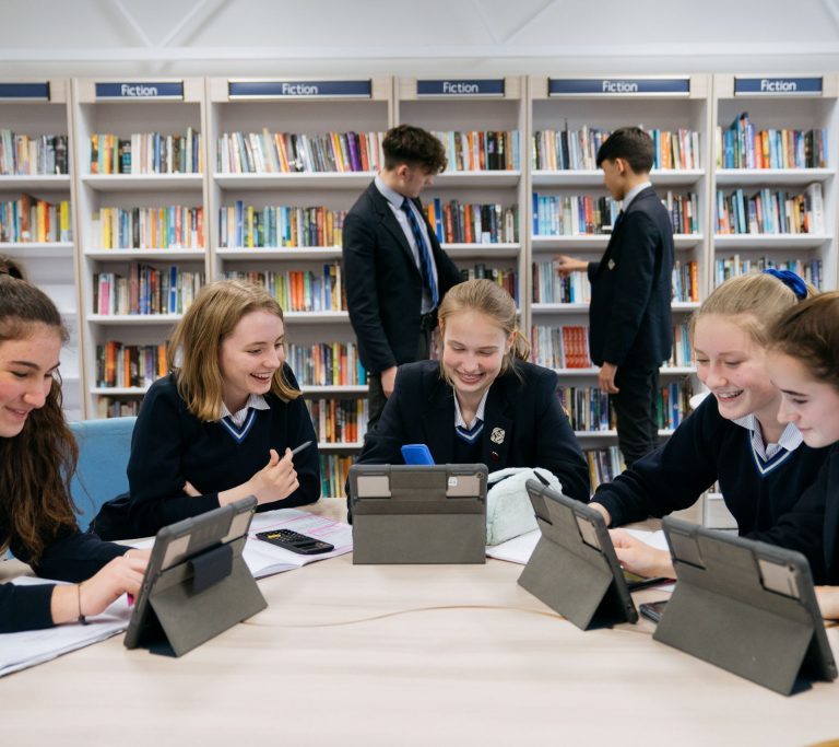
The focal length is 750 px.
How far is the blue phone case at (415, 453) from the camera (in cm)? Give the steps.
Edges: (401, 454), (431, 454)
Actual span ≈ 6.1 cm
Span in the image = 431 - 401 = 30 px
Depth = focal length · actual span / span in the image = 750 · 6.1 / 30 = 152.5 cm
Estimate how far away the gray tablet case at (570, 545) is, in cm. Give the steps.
Edges: (533, 480), (588, 630)
Actual span ≈ 23.7 cm
Span in the image = √((588 - 533)² + (630 - 480)²) = 160 px
Depth = focal length · actual span / span in the image = 750 · 23.7 / 160 = 111.1 cm
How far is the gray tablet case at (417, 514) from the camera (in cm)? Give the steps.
Edges: (348, 514), (486, 514)
Actual span ≈ 24.8 cm
Span in the image = 486 - 348 = 138 px
Depth = focal length · actual span / span in the image = 750 · 24.8 / 138 = 134.8 cm
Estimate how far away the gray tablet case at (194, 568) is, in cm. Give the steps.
Edges: (187, 519), (186, 654)
Actual span ≈ 18.6 cm
Span in the image = √((187 - 186)² + (654 - 519)²) = 135 px
Depth = focal length · actual span / span in the image = 750 · 18.6 / 135 = 103.3 cm
